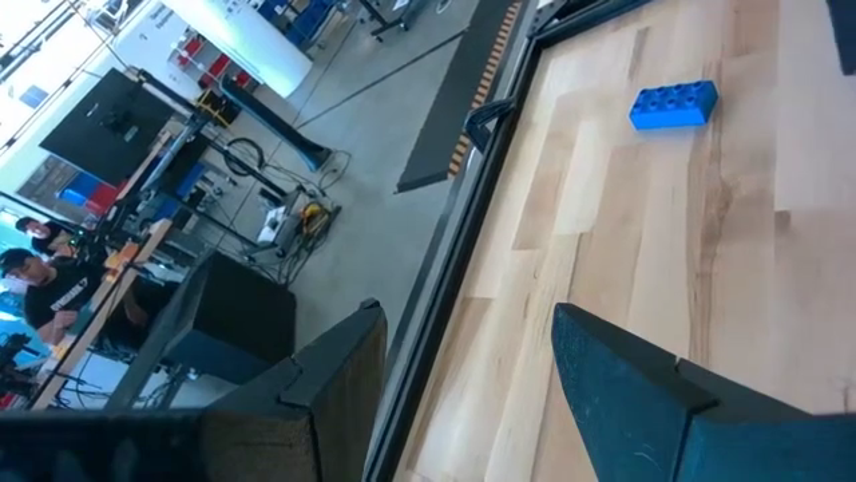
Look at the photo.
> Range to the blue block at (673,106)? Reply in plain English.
Seen from the camera, the blue block at (673,106) lies at a depth of 0.374 m.
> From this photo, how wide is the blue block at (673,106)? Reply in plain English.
The width of the blue block at (673,106) is 0.036 m.
